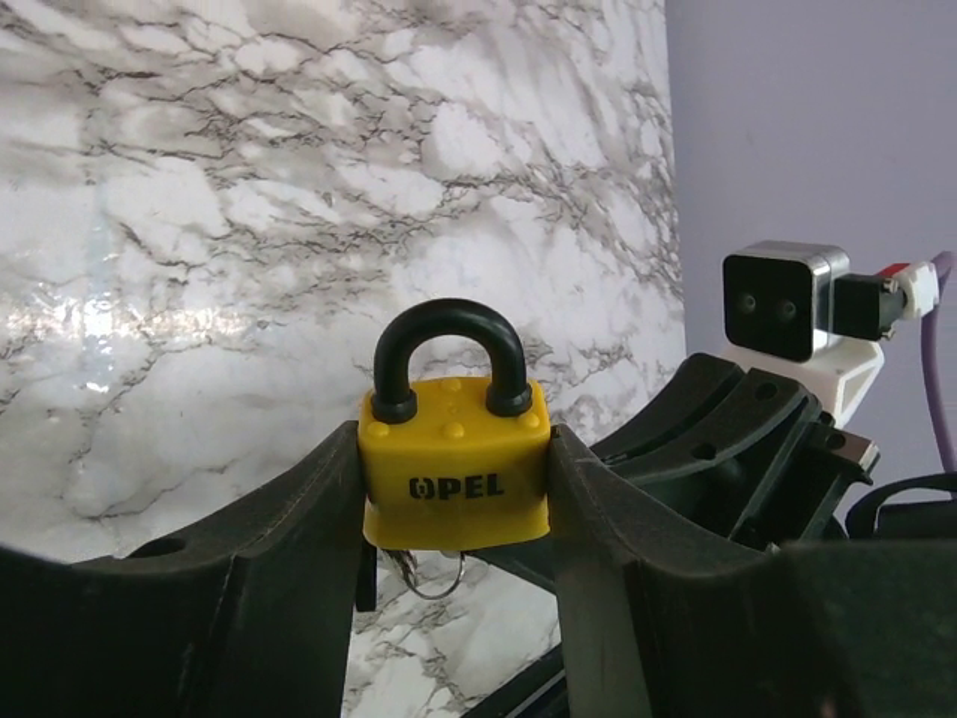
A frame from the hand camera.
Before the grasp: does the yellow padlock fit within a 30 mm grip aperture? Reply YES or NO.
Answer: NO
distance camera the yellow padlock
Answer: 128 mm
